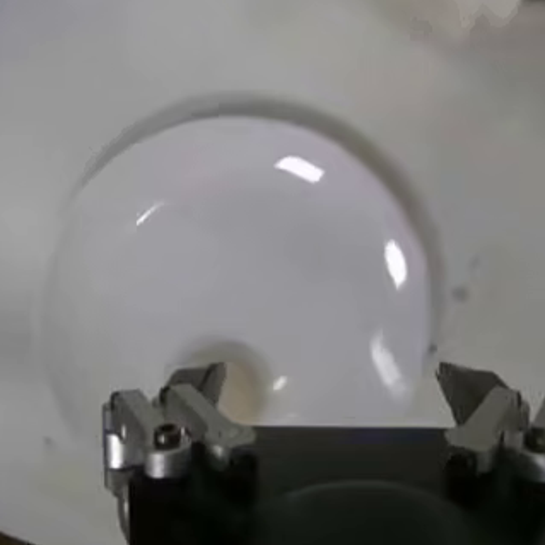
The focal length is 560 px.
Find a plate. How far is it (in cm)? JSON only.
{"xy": [234, 251], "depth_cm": 46.1}
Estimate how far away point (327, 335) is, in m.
0.479
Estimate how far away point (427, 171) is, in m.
0.485
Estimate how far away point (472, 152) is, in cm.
49.0
